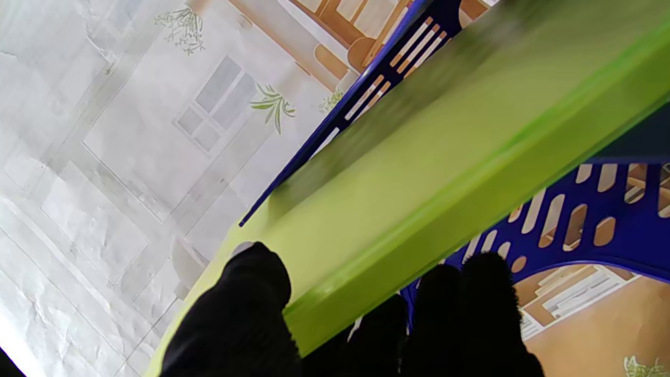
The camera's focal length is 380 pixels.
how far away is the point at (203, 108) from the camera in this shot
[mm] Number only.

651

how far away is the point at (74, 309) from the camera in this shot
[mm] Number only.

712

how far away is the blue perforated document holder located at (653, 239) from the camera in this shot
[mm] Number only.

177

